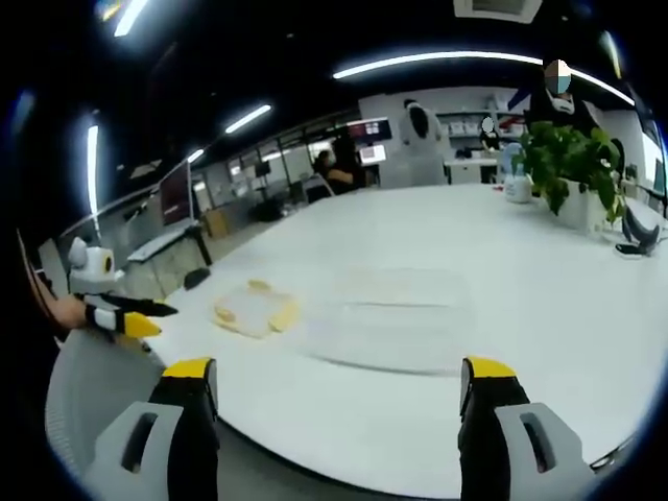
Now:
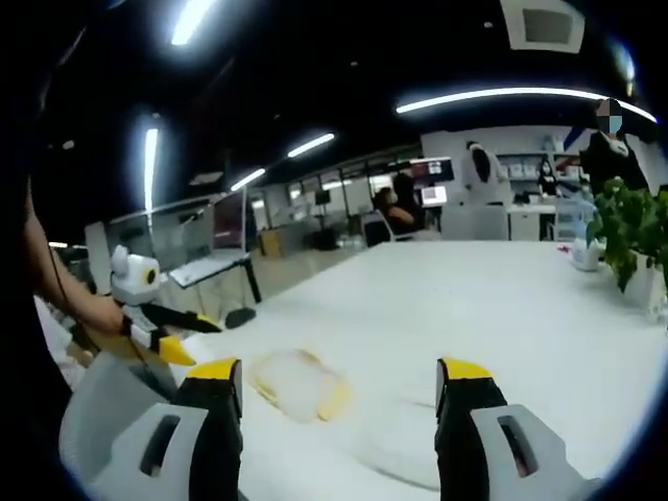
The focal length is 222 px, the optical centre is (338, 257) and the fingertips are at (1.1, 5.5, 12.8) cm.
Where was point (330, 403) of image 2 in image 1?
[284, 318]
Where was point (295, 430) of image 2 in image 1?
[255, 345]
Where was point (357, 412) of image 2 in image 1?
[308, 320]
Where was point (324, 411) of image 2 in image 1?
[278, 325]
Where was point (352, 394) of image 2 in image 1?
[301, 307]
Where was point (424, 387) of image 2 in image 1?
[369, 292]
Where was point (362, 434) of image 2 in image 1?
[314, 335]
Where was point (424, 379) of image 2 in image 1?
[371, 287]
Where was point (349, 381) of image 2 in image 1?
[299, 298]
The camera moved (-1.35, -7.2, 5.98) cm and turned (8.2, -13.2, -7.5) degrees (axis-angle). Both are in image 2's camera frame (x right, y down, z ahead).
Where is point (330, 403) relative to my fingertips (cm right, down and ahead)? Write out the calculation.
In image 1: (284, 318)
Lens distortion: too large to triangulate
Estimated depth ~ 26.1 cm
Right of the camera ~ -1.1 cm
Down from the camera ~ 20.4 cm
Offset = (right, down, depth) - fingertips = (-1.1, 20.4, 26.1) - (1.1, 5.5, 12.8) = (-2.2, 14.9, 13.3) cm
Would the fingertips close on that exact spot? no
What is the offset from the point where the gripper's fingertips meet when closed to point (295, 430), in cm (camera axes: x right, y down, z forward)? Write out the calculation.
In image 1: (255, 345)
Lens distortion: too large to triangulate
Estimated depth ~ 21.7 cm
Right of the camera ~ -5.5 cm
Down from the camera ~ 22.3 cm
Offset = (right, down, depth) - fingertips = (-5.5, 22.3, 21.7) - (1.1, 5.5, 12.8) = (-6.6, 16.8, 8.9) cm
Would the fingertips close on that exact spot? no
